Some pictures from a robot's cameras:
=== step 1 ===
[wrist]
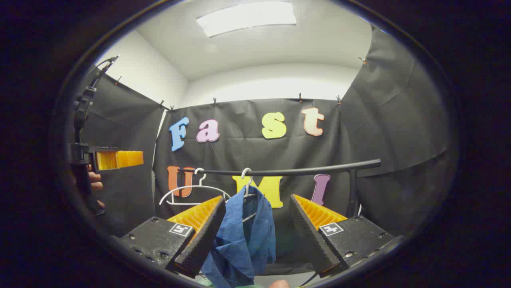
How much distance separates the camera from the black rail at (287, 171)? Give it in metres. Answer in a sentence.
From the lens, the black rail at (287, 171) is about 0.308 meters away.
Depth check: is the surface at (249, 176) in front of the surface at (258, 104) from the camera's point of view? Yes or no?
Yes
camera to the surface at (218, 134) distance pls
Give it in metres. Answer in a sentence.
In this image, the depth of the surface at (218, 134) is roughly 1.009 meters.
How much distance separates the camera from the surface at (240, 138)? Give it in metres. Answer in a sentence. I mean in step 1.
Measured from the camera, the surface at (240, 138) is 0.992 meters away.
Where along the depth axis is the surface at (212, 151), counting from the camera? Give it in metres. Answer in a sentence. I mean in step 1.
From where the picture was taken, the surface at (212, 151) is about 0.973 meters away.
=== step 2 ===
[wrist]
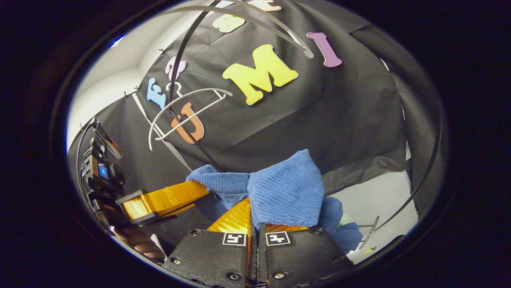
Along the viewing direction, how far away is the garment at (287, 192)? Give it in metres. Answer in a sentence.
From where the picture was taken, the garment at (287, 192) is about 0.107 meters away.
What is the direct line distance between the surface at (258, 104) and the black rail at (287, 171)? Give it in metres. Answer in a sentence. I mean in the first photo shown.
The distance from the surface at (258, 104) to the black rail at (287, 171) is 0.926 meters.
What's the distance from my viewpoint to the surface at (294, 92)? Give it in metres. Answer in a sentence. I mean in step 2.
In camera coordinates, the surface at (294, 92) has a depth of 0.613 meters.
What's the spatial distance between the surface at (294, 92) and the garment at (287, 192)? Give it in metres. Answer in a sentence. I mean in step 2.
Measured point to point, the surface at (294, 92) and the garment at (287, 192) are 0.660 meters apart.
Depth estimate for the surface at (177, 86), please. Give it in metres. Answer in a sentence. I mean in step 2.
Seen from the camera, the surface at (177, 86) lies at a depth of 0.715 meters.
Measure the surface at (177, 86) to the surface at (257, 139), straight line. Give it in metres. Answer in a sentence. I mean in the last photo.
Going straight from the surface at (177, 86) to the surface at (257, 139) covers 0.752 meters.
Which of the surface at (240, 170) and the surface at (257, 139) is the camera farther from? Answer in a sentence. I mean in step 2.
Depth comparison of the surface at (240, 170) and the surface at (257, 139): the farther is the surface at (240, 170).
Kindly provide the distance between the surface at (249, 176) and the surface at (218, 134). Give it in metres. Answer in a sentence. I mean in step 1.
From the surface at (249, 176) to the surface at (218, 134) it is 0.726 meters.
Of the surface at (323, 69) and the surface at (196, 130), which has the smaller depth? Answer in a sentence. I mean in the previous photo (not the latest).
Between the surface at (323, 69) and the surface at (196, 130), the lens is nearest to the surface at (196, 130).
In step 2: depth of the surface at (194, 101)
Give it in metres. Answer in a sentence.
Along the camera's viewing axis, the surface at (194, 101) is 0.761 meters out.
